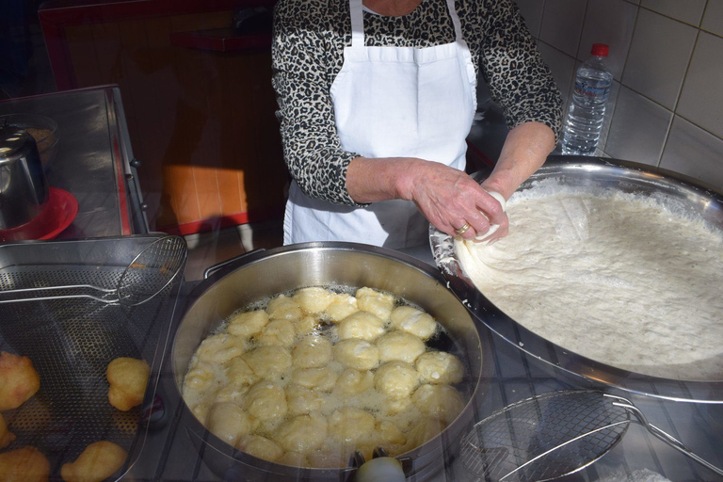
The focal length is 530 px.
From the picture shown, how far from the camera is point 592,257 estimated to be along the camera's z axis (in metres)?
1.19

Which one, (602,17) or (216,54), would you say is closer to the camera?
(602,17)

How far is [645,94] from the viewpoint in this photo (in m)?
1.52

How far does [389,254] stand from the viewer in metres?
1.04

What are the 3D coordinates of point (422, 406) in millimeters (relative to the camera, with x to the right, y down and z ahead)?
(99, 270, 870)

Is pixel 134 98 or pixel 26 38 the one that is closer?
pixel 26 38

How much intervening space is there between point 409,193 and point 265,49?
1.98 m

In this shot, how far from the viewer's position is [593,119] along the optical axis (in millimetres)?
1736

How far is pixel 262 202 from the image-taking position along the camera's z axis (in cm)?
324

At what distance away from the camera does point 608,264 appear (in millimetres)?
1167

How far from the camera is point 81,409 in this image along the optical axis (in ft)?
2.45

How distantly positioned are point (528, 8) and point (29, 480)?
7.01ft

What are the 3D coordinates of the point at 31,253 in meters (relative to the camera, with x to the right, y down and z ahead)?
(-0.57, 0.02, 0.91)

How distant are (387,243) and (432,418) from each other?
0.72 m

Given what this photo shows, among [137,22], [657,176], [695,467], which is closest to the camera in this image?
[695,467]

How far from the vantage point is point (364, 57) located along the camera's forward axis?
1338 millimetres

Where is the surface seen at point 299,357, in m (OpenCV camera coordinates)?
(-0.11, 0.21, 0.96)

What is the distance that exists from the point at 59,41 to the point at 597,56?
231cm

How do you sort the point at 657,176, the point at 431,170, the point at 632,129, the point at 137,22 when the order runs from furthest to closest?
the point at 137,22 > the point at 632,129 > the point at 657,176 > the point at 431,170

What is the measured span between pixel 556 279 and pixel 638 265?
0.20 m

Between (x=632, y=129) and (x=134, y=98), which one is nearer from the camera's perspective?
(x=632, y=129)

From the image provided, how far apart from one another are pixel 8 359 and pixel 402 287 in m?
0.68

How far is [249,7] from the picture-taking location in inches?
106
